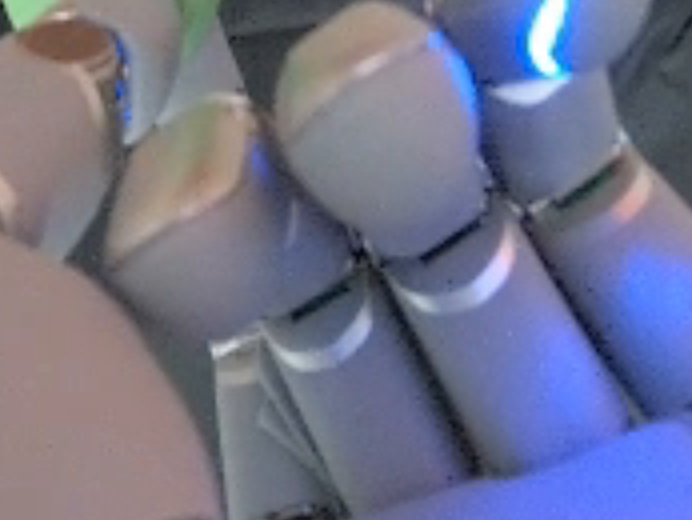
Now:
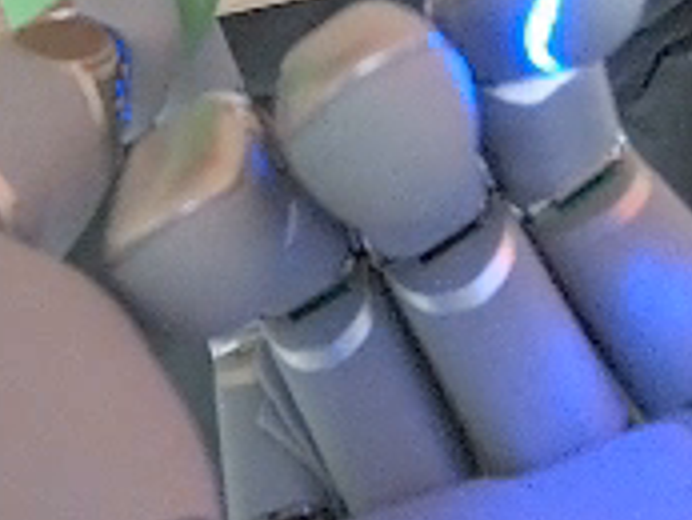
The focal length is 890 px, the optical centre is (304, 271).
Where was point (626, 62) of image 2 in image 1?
[662, 11]
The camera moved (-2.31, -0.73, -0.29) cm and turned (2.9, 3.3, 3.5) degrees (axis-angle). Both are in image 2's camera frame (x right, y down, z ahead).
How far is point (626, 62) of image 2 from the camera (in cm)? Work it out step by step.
Match in image 1: (662, 11)
Lens distortion: small, but non-square pixels can throw off triangulation
Depth by eye: about 50.4 cm
